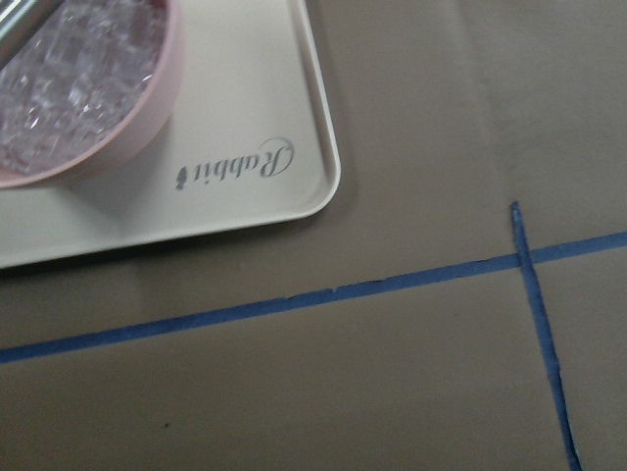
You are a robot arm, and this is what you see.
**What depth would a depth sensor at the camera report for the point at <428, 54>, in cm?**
approximately 32 cm

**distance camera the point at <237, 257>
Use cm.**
approximately 31 cm

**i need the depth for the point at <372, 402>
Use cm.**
approximately 31 cm

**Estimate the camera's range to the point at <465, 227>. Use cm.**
approximately 31 cm

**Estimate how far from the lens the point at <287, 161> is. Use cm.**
approximately 31 cm

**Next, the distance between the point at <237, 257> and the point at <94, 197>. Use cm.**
approximately 10 cm

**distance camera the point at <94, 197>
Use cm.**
approximately 31 cm

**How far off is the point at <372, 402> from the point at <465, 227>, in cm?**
approximately 13 cm

